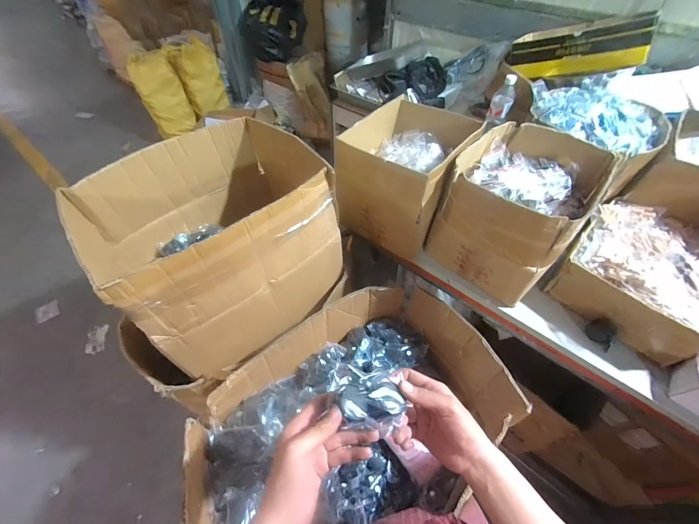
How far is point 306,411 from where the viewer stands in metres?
0.369

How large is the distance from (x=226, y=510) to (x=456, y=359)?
1.876 ft

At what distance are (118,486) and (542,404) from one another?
1485 mm

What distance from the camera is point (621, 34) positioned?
2.685 feet

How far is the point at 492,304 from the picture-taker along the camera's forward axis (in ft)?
2.237

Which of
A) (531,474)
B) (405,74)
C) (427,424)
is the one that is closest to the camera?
(427,424)

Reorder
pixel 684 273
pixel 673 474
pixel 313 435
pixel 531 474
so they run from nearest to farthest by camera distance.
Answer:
pixel 313 435
pixel 684 273
pixel 673 474
pixel 531 474

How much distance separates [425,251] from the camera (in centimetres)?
76.7

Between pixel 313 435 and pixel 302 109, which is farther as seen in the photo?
pixel 302 109

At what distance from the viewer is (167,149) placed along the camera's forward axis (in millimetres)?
682

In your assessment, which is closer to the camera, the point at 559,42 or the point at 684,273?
the point at 684,273

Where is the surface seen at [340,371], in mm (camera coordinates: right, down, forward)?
(-23, 279, 755)

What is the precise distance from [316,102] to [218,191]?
197.4 cm

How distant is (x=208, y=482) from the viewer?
57.2 cm

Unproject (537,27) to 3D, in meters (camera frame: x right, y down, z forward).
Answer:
(0.698, -0.869, 1.101)

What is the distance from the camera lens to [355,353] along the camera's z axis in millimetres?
785

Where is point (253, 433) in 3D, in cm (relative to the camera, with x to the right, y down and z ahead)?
(-19.1, 34.2, 59.1)

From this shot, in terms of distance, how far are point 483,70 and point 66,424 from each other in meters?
2.280

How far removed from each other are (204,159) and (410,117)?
56.1 cm

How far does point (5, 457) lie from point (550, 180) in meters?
2.067

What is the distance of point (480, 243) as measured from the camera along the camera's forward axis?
2.020 ft

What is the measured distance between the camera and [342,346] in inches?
30.74

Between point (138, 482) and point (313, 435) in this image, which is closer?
point (313, 435)
